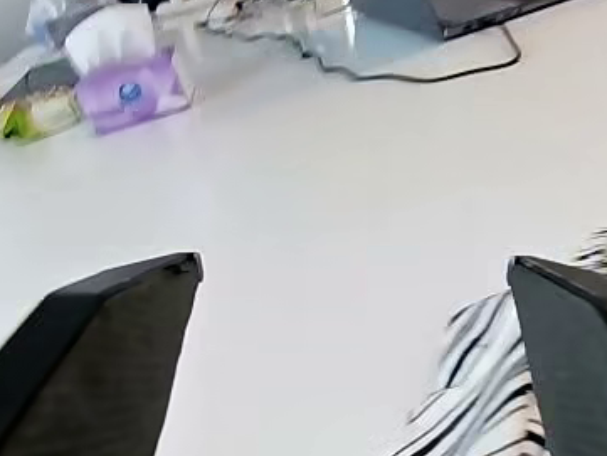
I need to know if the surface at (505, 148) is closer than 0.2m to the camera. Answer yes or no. no
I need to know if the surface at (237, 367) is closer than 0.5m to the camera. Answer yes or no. yes
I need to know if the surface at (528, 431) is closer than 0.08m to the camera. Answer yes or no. no
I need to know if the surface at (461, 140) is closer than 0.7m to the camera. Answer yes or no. yes
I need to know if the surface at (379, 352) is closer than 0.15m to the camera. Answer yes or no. no
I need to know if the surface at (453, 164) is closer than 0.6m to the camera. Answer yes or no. yes
